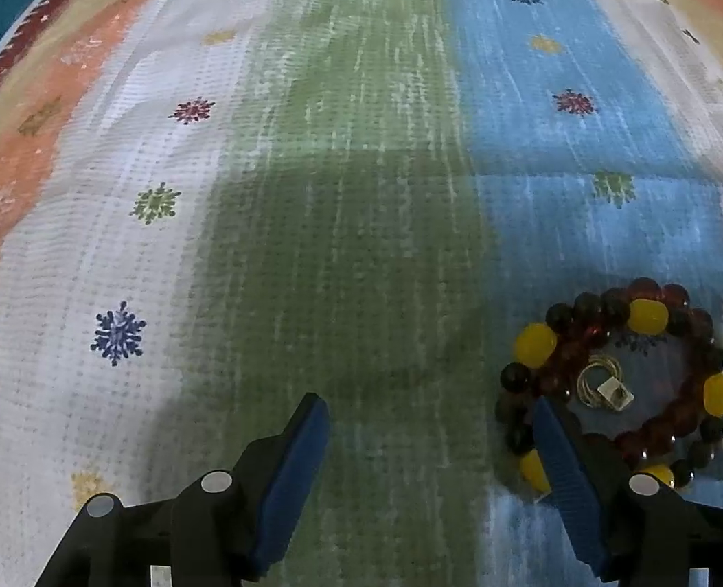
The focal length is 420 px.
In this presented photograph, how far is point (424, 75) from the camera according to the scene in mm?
180

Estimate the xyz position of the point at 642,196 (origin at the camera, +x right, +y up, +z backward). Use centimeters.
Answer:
(11.4, 4.2, -14.3)

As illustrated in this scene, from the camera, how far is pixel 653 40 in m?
0.197

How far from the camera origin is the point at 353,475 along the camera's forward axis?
112mm

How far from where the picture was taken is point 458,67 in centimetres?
18.3

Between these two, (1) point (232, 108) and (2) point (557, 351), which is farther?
(1) point (232, 108)

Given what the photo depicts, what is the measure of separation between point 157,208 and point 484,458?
152 millimetres

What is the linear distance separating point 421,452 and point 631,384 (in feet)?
0.245

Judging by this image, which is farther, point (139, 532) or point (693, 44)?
point (693, 44)

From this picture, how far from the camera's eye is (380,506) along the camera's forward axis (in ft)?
0.352

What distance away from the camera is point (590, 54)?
18.8cm

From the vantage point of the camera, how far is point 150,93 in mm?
190

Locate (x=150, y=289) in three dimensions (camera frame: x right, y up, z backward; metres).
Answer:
(-0.078, 0.002, -0.141)

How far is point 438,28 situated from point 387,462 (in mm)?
215

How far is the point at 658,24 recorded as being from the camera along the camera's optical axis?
0.208 metres

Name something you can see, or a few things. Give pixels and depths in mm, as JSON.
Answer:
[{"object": "striped cloth", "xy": [353, 154], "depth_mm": 162}, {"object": "small gold trinket", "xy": [604, 390], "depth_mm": 117}]

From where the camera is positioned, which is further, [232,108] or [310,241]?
[232,108]

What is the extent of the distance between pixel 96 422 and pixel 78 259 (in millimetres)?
69
